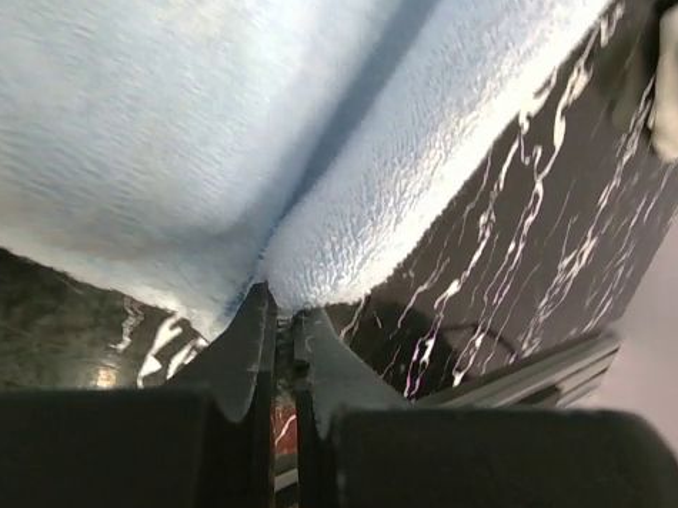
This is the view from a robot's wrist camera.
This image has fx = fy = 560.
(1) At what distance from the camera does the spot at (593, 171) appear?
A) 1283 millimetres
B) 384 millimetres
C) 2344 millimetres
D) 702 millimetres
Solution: B
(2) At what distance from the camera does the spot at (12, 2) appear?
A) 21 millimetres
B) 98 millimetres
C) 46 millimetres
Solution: B
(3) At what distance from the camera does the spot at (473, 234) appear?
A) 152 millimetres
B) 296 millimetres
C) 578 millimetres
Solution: B
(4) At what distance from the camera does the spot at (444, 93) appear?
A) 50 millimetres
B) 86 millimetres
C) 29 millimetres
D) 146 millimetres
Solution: D
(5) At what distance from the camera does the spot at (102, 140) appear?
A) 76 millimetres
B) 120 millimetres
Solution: B
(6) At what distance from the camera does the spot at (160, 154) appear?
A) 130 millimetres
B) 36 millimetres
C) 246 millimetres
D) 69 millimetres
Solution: A
